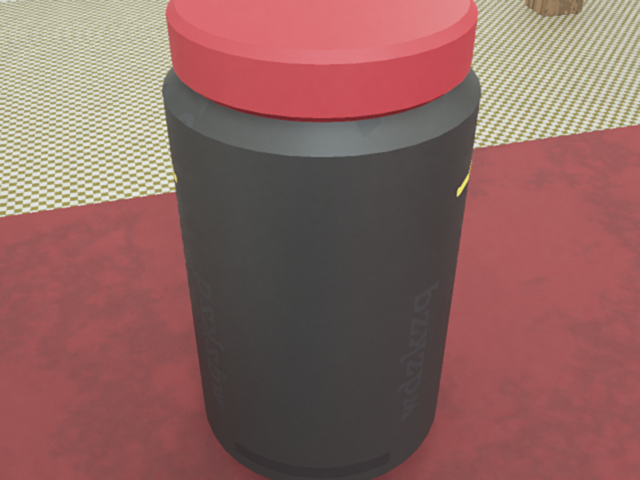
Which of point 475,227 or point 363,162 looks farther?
point 475,227

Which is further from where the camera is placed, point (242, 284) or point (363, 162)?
point (242, 284)

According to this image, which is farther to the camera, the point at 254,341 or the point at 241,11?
the point at 254,341

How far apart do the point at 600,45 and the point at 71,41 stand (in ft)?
6.821

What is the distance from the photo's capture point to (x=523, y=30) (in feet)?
9.789

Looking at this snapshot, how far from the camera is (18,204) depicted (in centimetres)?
193.6

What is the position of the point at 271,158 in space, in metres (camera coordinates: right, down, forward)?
(-0.010, -0.016, 0.146)

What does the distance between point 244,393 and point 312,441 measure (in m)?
0.023

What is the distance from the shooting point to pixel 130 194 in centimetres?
197.7

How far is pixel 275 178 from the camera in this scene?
5.83 inches

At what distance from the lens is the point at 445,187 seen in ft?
0.532

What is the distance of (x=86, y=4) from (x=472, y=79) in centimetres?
340.3

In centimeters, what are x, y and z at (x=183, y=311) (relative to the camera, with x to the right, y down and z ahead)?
(-5.2, 2.7, 27.7)

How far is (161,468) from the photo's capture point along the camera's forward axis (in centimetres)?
22.0

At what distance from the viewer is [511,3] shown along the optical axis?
3255mm

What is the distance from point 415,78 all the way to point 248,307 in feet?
0.218

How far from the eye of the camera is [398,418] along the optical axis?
0.200m
